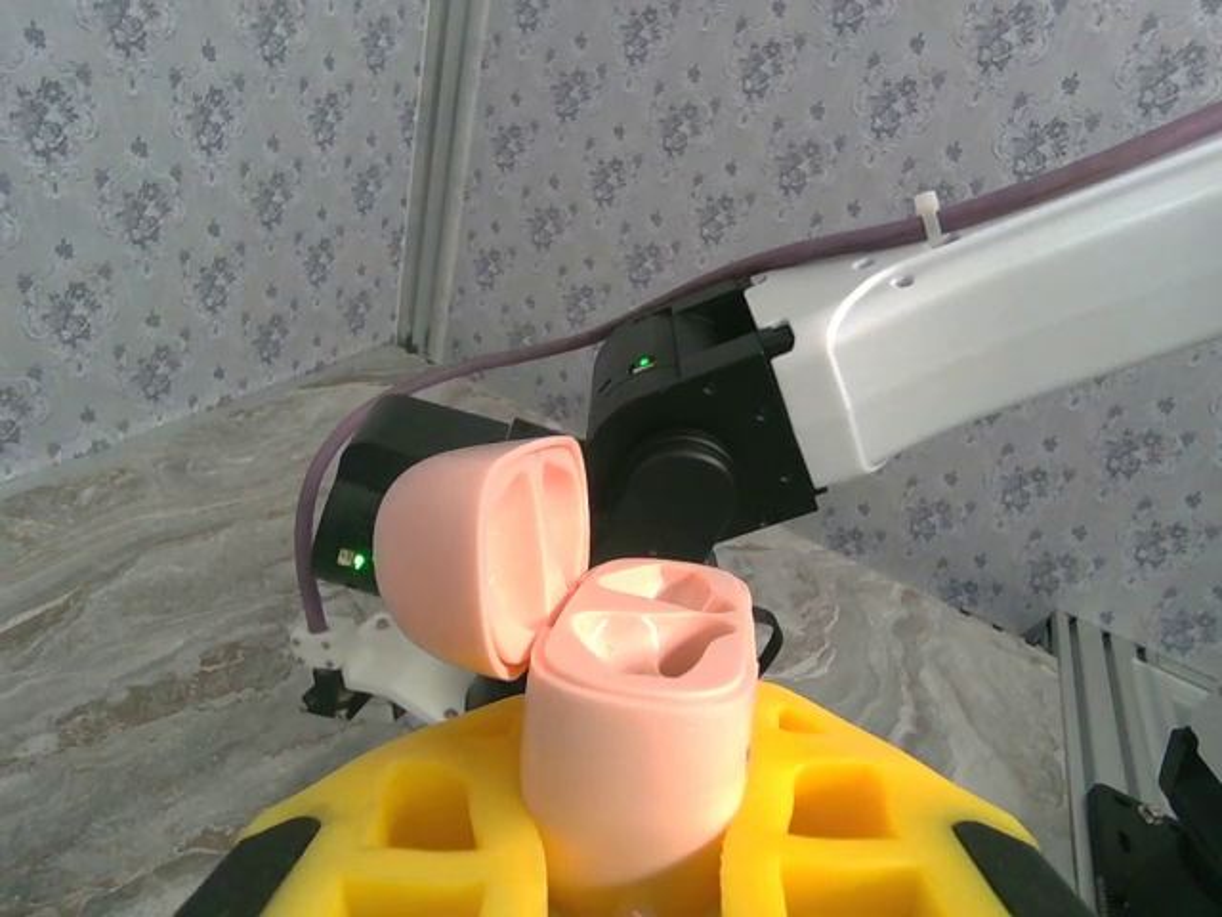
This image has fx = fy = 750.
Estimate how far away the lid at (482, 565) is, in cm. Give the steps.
Actual span ≈ 1.9 cm
Opposite edges: (482, 447), (482, 673)
Span in pixels = 673 − 447 = 226 px
Depth = focal length × actual span / span in pixels = 750 × 1.9 / 226 = 6.3 cm
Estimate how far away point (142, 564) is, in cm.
47.4
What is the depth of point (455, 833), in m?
0.067
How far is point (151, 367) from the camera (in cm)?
59.0
